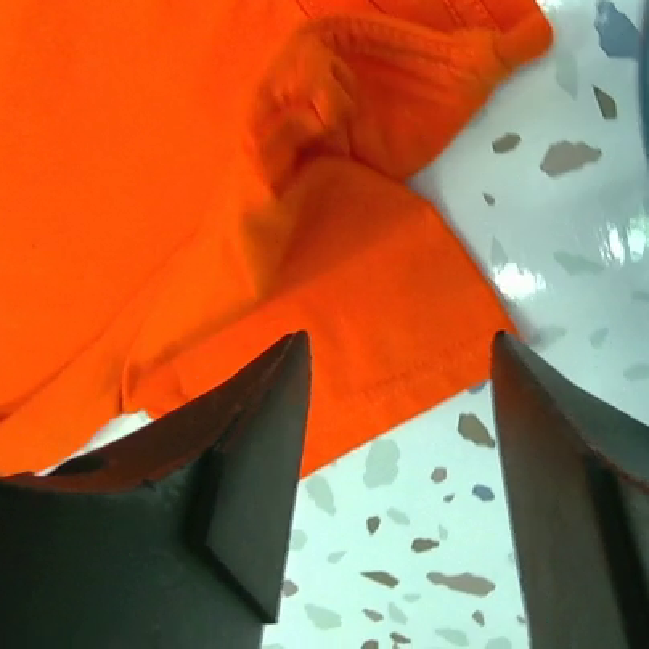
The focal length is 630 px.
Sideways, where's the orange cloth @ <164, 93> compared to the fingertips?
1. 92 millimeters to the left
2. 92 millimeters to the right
1.

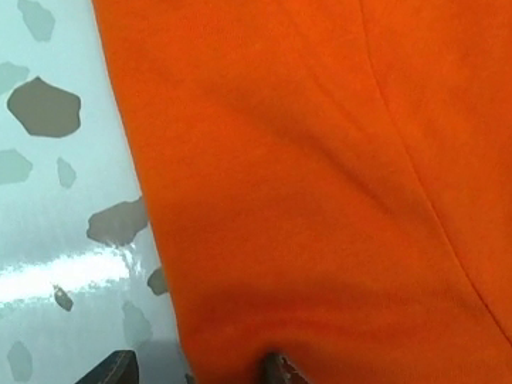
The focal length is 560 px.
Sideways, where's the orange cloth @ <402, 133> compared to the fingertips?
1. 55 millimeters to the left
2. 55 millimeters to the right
2.

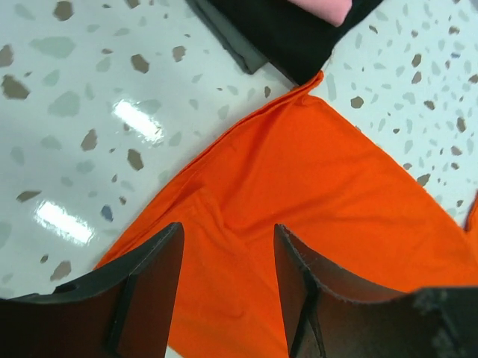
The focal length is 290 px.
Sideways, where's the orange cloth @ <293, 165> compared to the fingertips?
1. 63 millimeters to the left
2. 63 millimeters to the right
2.

